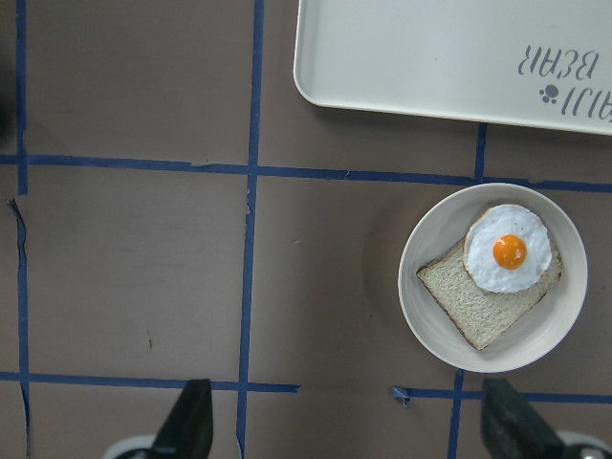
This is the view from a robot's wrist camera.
Question: More than 30 centimeters wide: is that true of the plate @ x=545, y=325? Reply YES or NO.
Answer: NO

Question: For this image, determine the depth of the plate @ x=545, y=325. (in centimetres)
Answer: Somewhere near 47.8 centimeters.

